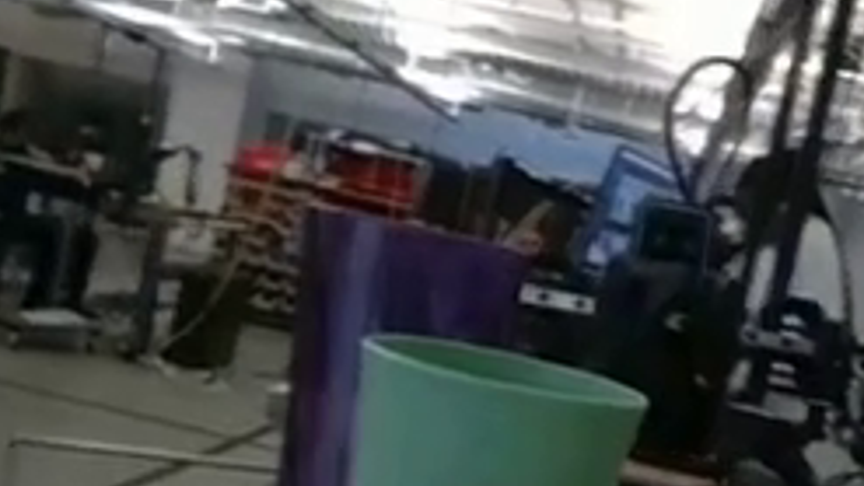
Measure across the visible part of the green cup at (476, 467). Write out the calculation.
Actual span ≈ 7.5 cm
Edges: (354, 455), (618, 482)
Span in the image = √((618 - 354)² + (482 - 455)²) = 265 px
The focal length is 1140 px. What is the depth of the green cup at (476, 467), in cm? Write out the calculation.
Depth = focal length × actual span / span in the image = 1140 × 7.5 / 265 = 32.3 cm
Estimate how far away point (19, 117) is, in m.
5.47
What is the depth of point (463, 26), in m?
5.66
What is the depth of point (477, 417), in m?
0.30
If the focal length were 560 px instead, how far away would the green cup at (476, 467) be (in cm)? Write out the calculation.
Depth = focal length × actual span / span in the image = 560 × 7.5 / 265 = 15.8 cm
